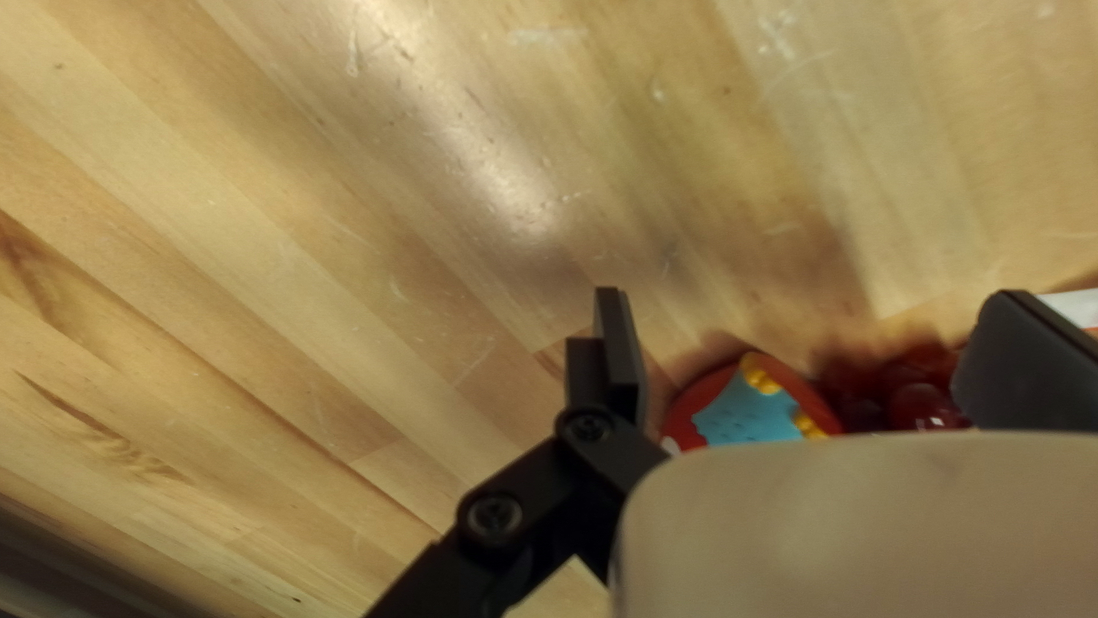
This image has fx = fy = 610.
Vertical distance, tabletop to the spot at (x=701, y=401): 18 mm
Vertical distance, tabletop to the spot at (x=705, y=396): 17 mm
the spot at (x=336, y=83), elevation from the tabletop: 0 mm
